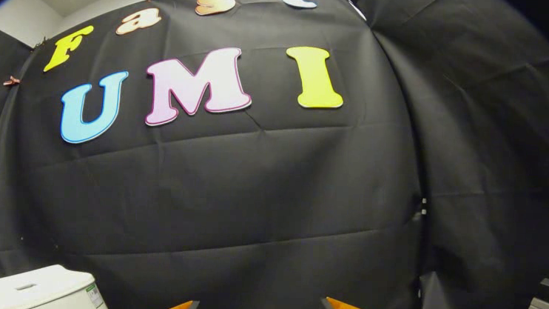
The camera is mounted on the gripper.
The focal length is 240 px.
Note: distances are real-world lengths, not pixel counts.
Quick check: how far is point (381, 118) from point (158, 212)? 84.3 cm
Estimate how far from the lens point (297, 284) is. 65.6 cm
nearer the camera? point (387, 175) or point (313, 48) point (387, 175)
